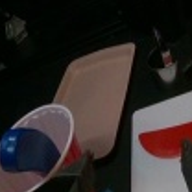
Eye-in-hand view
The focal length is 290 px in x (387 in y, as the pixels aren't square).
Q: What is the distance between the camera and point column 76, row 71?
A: 0.519 meters
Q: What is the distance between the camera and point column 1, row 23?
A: 0.709 meters
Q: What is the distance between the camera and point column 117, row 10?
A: 0.579 meters
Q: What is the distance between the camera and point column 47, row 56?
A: 0.593 meters
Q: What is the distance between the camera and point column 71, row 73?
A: 0.517 meters
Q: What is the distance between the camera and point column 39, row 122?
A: 0.306 meters
